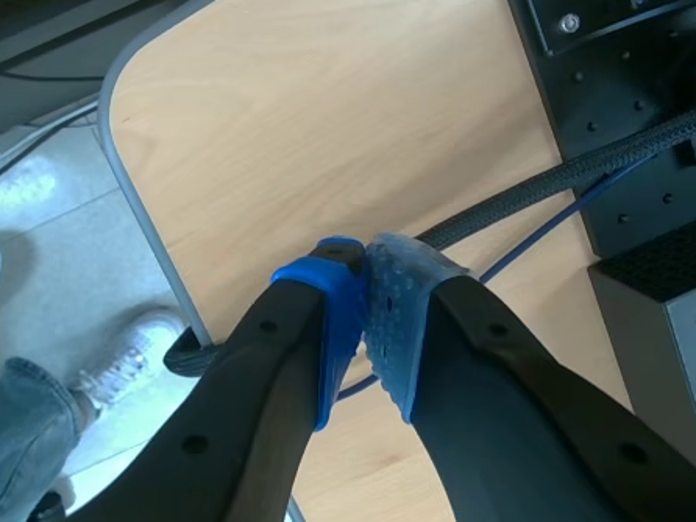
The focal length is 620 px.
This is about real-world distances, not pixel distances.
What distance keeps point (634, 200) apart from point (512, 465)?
13.21 inches

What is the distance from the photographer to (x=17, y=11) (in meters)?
0.453

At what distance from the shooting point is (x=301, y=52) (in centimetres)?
33.7

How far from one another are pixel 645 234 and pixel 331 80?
21.1 cm

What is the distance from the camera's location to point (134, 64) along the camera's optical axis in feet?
1.068

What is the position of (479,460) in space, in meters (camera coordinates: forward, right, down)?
(0.091, 0.019, 0.029)

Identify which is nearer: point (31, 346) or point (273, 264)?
point (273, 264)

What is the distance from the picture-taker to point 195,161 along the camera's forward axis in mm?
342

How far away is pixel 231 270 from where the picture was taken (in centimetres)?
36.0

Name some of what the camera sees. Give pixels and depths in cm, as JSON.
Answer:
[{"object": "wooden desk", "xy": [320, 106], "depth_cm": 34.5}]

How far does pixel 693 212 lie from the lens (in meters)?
0.382

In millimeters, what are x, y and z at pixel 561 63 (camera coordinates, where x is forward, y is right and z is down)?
(351, 120, -113)

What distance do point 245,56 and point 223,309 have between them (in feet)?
0.481

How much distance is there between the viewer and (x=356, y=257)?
0.401 feet

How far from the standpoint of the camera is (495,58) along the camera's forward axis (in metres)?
0.353

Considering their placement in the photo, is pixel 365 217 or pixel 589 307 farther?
pixel 589 307

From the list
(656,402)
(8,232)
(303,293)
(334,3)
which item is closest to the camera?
(303,293)

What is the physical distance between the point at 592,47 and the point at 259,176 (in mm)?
202
